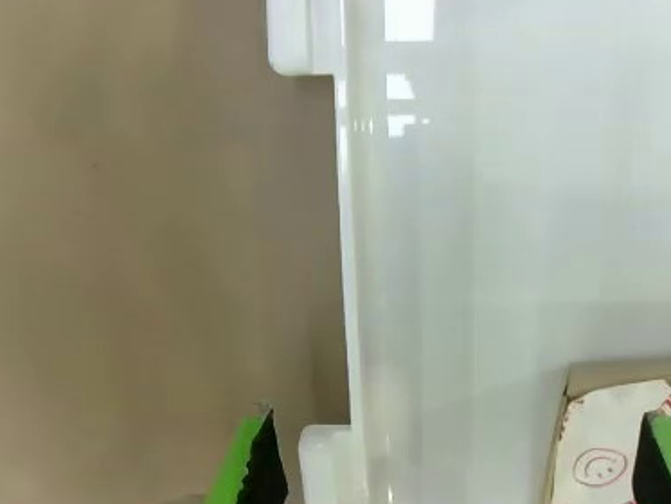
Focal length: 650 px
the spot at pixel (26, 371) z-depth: 0.22 metres
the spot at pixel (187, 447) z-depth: 0.22 metres
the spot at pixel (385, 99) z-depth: 0.17 metres
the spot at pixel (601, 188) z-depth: 0.17 metres
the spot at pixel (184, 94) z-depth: 0.19 metres
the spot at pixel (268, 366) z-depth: 0.21 metres
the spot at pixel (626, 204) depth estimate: 0.17 metres
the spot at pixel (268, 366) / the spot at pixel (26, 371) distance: 0.10 metres
